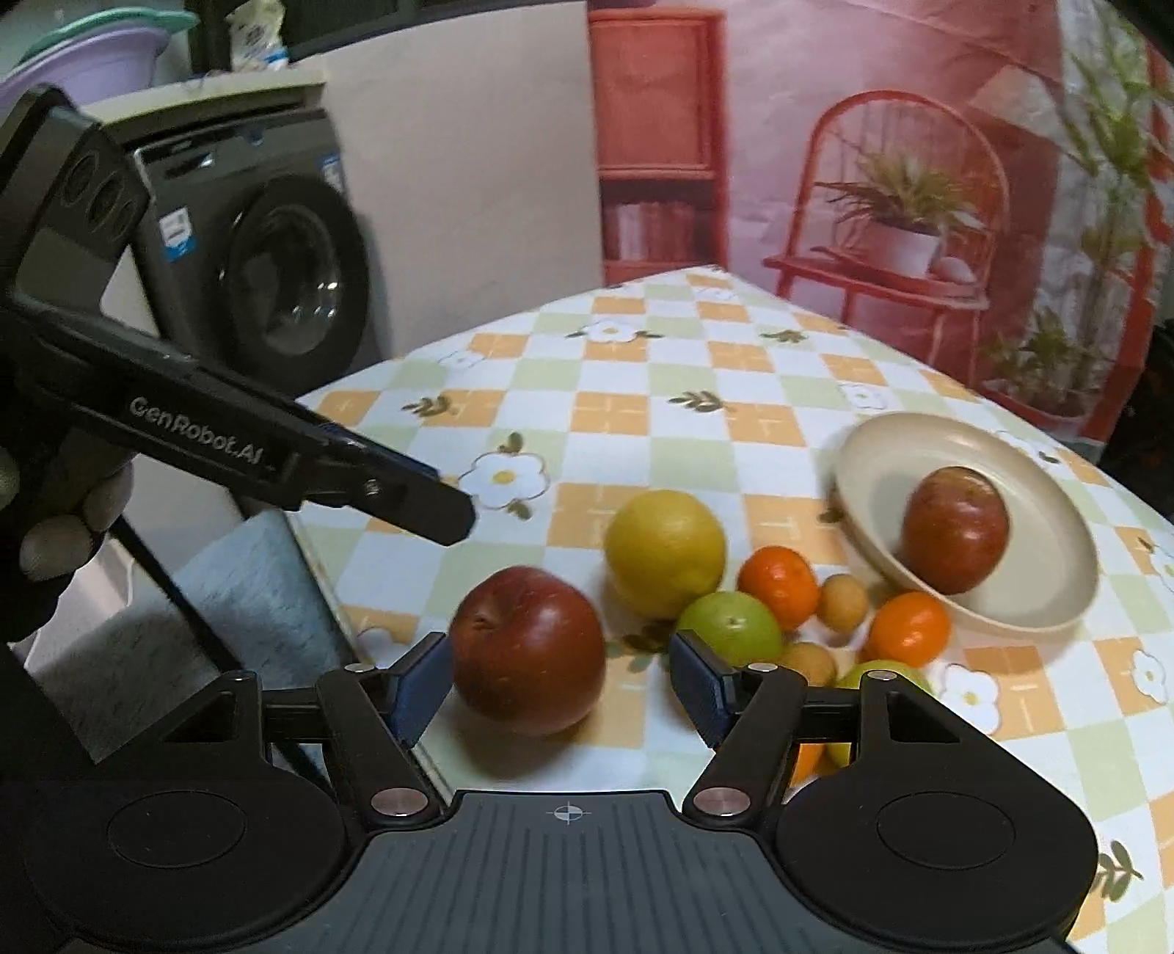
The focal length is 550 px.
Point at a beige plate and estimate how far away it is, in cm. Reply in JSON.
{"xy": [881, 456], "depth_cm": 31.9}
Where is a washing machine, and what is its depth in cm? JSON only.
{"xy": [279, 272], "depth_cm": 102.2}
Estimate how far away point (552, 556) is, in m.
0.287
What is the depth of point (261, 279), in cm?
97.8
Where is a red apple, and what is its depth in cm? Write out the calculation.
Position in the image: (529, 650)
Edges: (493, 720), (565, 582)
Span in pixels = √((565 − 493)² + (720 − 582)²) = 156 px
Actual span ≈ 5.2 cm
Depth = focal length × actual span ÷ span in pixels = 550 × 5.2 ÷ 156 = 18.3 cm
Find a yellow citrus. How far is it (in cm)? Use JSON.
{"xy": [665, 551], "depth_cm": 22.2}
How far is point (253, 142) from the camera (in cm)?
74.9
